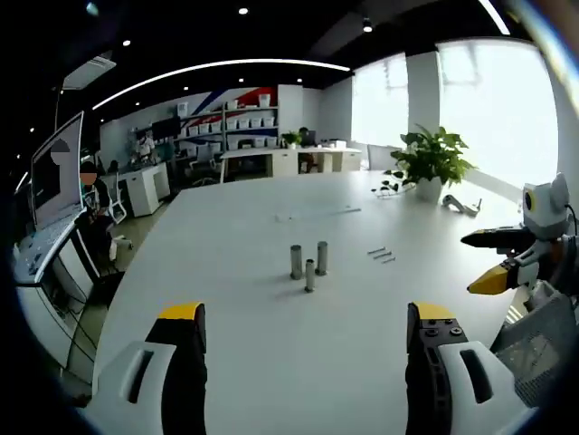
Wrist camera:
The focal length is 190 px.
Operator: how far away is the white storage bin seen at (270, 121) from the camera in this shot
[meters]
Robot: 4.843
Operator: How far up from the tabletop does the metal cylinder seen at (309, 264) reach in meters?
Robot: 0.059
